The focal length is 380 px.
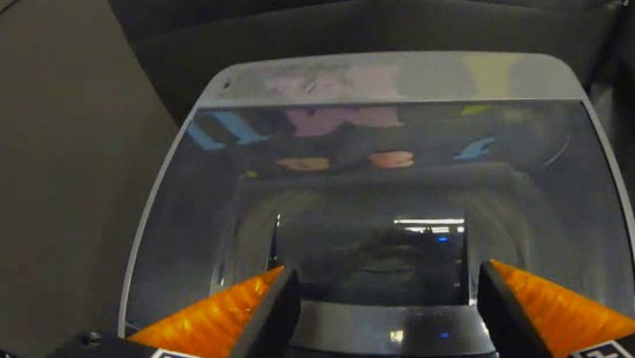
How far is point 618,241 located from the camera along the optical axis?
20.2 centimetres

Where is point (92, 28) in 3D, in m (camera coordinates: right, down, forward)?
(-0.189, -0.125, 0.243)

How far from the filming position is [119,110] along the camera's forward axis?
29.4 cm

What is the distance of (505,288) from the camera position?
0.12 metres

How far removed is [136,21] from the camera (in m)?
0.71

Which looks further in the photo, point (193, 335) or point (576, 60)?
point (576, 60)

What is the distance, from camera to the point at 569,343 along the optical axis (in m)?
0.08

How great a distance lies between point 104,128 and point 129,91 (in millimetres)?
45

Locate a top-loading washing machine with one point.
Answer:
(389, 78)

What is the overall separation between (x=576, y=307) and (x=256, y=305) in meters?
0.11

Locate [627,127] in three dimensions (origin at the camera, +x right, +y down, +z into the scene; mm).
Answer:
(732, -112, 672)

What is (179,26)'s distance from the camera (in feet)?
2.39

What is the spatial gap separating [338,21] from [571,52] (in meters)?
0.54

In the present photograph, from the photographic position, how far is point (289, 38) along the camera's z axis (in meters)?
0.73

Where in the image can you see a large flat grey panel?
(10, 176)

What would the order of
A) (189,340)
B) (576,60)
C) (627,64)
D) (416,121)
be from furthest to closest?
(576,60), (627,64), (416,121), (189,340)

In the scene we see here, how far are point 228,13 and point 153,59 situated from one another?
0.24m

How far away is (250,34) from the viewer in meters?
0.73

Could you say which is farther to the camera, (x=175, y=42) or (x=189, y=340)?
(x=175, y=42)
